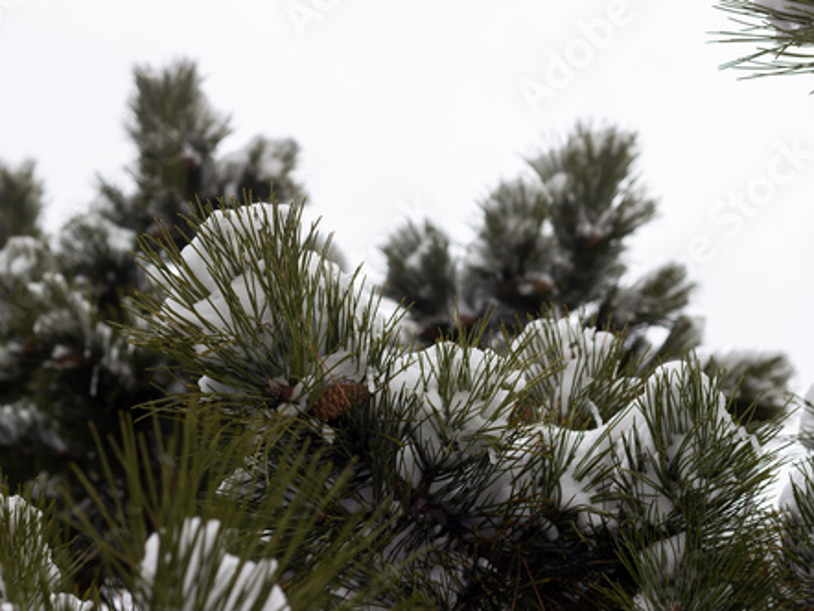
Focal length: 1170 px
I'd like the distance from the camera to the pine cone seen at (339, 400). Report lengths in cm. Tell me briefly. Roughly 109.0 cm from the viewpoint.
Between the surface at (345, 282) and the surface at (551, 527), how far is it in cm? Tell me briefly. roughly 31.7 cm
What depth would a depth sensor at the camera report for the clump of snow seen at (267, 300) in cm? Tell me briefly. About 108.5 cm.
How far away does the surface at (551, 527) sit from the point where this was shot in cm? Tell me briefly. About 115.4 cm from the camera.
